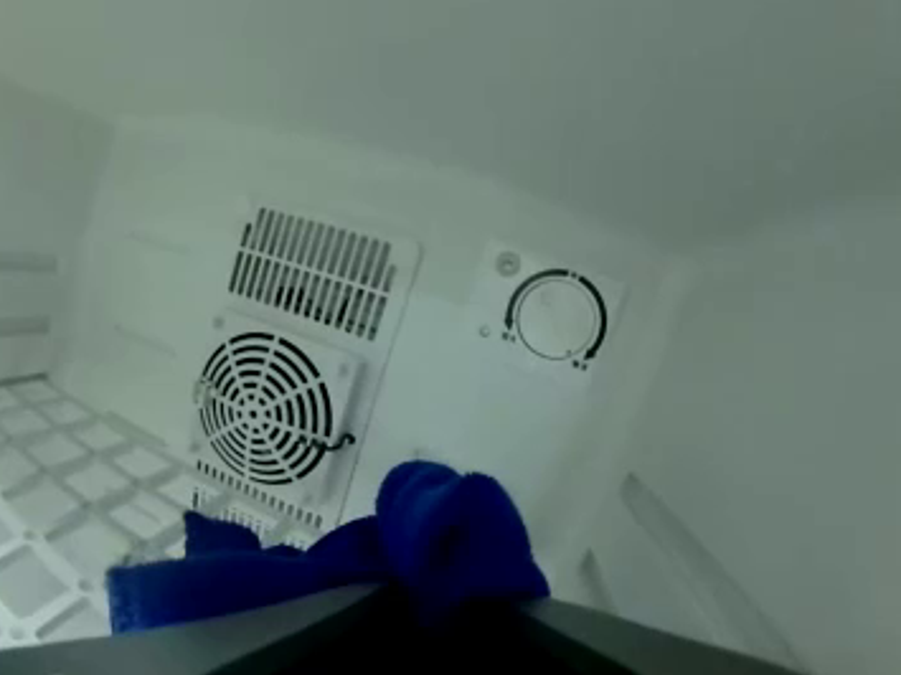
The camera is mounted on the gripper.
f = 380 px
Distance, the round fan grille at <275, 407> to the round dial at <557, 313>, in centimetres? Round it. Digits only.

14

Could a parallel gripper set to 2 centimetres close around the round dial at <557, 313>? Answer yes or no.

No

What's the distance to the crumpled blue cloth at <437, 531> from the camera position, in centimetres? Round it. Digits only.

8

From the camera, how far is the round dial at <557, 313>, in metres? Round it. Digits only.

0.17

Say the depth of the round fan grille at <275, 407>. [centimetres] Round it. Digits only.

18

